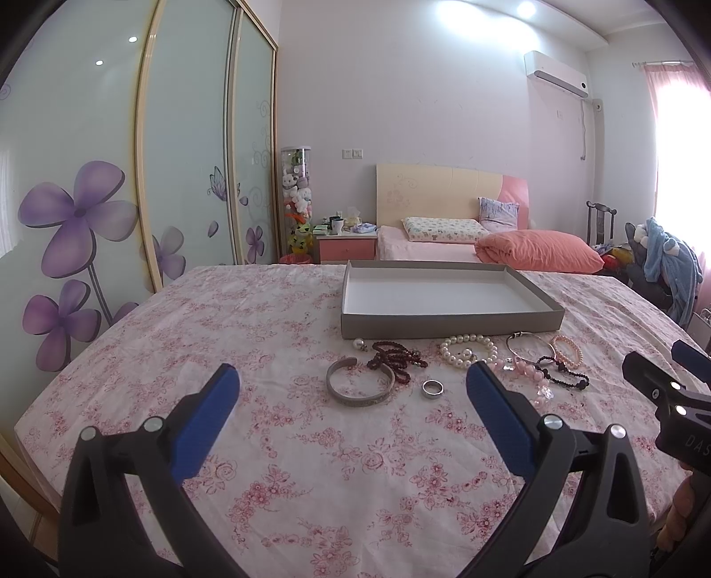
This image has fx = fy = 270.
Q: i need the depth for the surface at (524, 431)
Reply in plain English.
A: 0.06m.
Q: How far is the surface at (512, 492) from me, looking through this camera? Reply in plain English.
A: It's about 0.13m away.
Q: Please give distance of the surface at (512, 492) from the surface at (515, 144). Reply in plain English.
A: Somewhere around 2.82m.
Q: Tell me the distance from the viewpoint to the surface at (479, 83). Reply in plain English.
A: The camera is 1.80m from the surface at (479, 83).
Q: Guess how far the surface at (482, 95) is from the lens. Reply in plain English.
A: The depth is 1.85m.
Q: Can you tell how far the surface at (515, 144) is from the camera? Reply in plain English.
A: Roughly 2.02m from the viewpoint.
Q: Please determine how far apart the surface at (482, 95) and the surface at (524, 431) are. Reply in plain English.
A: approx 2.82m
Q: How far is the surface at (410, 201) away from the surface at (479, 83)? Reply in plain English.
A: 1.42m
